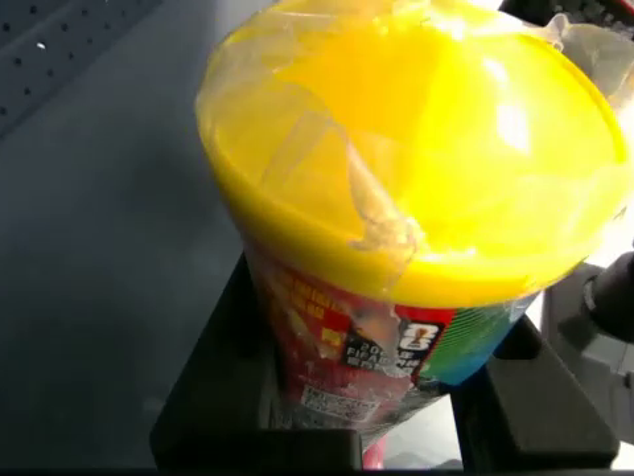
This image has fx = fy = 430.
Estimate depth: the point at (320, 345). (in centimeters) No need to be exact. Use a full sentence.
Looking through the camera, the point at (320, 345) is about 7cm away.
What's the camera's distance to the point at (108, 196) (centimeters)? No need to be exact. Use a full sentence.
Measured from the camera, the point at (108, 196) is 29cm away.
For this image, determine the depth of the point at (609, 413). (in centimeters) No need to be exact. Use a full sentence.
The z-distance from the camera to the point at (609, 413) is 42cm.
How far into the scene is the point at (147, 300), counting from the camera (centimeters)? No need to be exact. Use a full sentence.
The point at (147, 300) is at a depth of 26cm.
